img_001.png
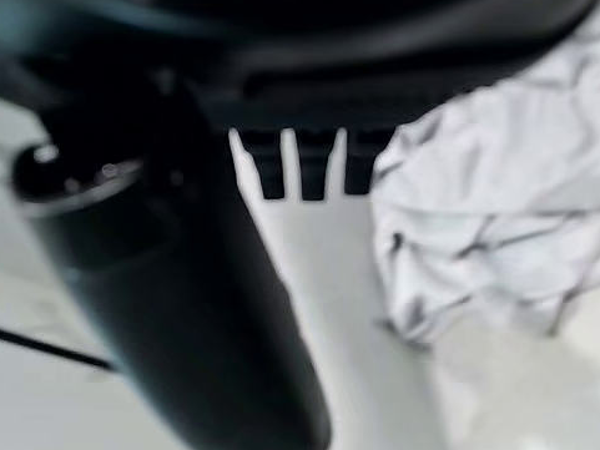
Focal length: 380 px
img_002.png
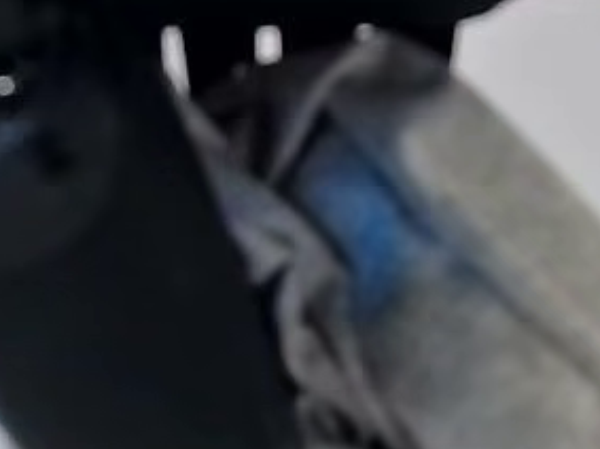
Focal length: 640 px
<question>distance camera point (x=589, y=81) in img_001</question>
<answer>Approximately 344 millimeters.</answer>
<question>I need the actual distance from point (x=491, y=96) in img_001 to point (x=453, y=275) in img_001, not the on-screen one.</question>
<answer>Approximately 197 millimeters.</answer>
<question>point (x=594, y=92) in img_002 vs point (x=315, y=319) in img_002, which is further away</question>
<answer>Point (x=594, y=92) in img_002.</answer>
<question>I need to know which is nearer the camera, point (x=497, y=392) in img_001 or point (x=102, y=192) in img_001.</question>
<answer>Point (x=102, y=192) in img_001.</answer>
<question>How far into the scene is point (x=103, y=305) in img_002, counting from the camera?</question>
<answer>Approximately 62 millimeters.</answer>
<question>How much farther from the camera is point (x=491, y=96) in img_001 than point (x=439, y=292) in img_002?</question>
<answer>320 millimeters.</answer>
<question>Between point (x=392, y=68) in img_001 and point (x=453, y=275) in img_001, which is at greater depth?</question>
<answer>Point (x=453, y=275) in img_001.</answer>
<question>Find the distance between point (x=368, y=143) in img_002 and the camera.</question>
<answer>Approximately 79 millimeters.</answer>
